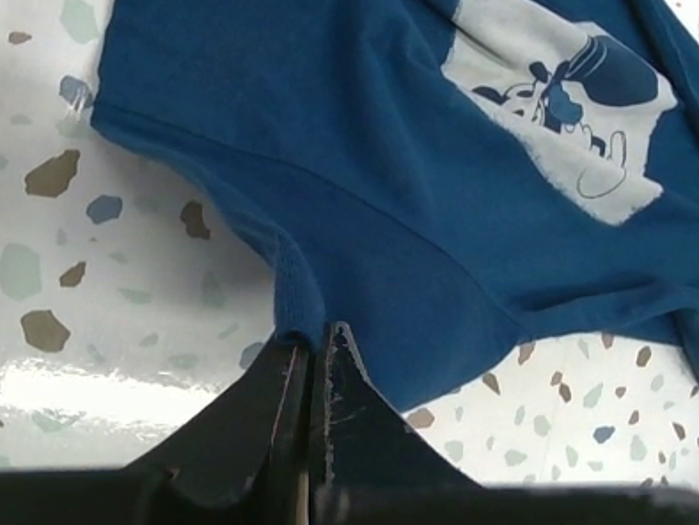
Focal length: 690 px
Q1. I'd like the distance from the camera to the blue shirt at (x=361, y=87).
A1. approximately 32.3 centimetres

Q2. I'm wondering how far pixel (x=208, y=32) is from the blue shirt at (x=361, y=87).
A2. approximately 7.4 centimetres

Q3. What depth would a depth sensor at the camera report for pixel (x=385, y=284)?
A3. approximately 34.3 centimetres

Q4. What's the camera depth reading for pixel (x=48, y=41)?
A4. approximately 28.5 centimetres

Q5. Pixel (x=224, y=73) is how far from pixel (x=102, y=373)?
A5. approximately 14.4 centimetres

